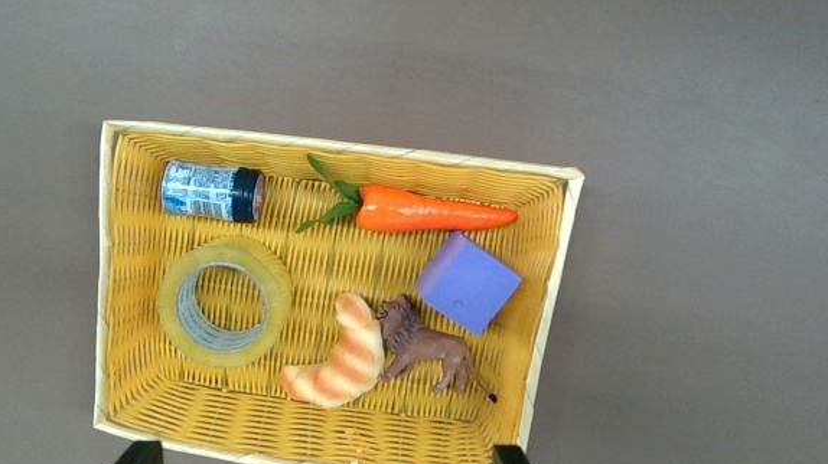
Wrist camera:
How far from the camera would you say the carrot at (387,209) is? Use m. Digits only.
0.481
How wide is the tape, for grasping purposes? Use m. Digits only.
0.113
Guess how far the brown basket is from the lens. Use m. Digits only.
0.533
What is the direct line distance between the brown basket at (403,433) and the carrot at (387,209)? Use m. Digits only.
0.216
